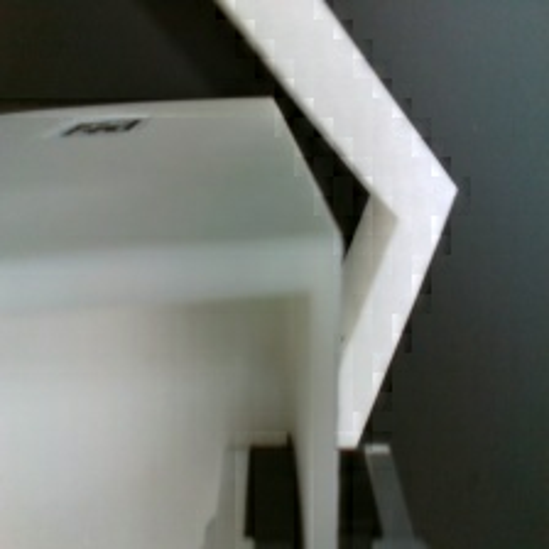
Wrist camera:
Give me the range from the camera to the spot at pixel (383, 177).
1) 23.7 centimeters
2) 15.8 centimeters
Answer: 2
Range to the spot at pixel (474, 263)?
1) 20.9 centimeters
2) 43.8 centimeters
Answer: 1
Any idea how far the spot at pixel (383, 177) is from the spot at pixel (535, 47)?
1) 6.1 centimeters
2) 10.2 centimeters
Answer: 2
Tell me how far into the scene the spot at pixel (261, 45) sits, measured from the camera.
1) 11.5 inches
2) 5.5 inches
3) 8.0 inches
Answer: 2
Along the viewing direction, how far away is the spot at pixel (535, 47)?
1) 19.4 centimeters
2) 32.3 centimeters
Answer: 1
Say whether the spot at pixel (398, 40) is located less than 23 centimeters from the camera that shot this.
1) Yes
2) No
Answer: 1
